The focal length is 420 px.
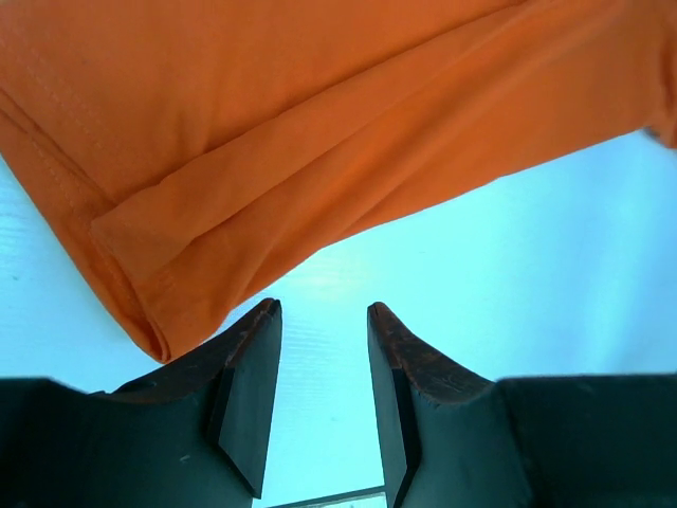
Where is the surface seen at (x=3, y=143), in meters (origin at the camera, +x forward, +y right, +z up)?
(0.160, -0.132, 0.045)

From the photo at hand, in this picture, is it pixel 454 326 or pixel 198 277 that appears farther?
pixel 454 326

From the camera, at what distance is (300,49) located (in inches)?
8.05

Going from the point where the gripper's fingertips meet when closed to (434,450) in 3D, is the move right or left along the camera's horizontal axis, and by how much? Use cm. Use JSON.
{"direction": "right", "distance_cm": 1.8}

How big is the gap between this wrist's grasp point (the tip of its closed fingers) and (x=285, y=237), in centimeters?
9.0

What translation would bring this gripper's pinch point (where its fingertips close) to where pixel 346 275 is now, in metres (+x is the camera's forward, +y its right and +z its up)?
(0.119, 0.009, 0.006)

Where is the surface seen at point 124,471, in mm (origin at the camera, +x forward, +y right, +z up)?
(49, -26, -25)

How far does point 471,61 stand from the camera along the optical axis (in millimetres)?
254

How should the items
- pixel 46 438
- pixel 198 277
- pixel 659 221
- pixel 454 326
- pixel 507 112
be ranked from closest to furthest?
pixel 46 438, pixel 198 277, pixel 507 112, pixel 454 326, pixel 659 221

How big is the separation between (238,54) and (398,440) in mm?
183

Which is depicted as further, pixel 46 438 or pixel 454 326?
pixel 454 326

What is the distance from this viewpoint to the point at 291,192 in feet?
0.718

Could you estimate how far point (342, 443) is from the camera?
322 mm

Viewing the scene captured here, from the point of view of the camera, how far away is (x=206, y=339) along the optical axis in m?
0.214

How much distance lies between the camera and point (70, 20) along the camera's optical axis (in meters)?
0.159

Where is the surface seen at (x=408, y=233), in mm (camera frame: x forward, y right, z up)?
(282, 46, 18)

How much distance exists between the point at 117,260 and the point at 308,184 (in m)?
0.100

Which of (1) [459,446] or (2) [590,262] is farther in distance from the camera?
(2) [590,262]

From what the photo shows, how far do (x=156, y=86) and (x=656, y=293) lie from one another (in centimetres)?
59.2

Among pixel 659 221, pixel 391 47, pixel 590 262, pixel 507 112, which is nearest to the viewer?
pixel 391 47

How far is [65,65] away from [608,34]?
0.348 m

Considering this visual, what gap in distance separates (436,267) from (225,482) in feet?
0.811

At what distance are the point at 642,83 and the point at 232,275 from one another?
367 millimetres

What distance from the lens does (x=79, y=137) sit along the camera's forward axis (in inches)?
6.71

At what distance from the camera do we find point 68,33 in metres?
0.160

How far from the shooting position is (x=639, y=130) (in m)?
0.376

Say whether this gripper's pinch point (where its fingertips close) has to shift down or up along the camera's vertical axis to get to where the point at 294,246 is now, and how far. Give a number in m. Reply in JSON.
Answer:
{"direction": "up", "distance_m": 0.024}
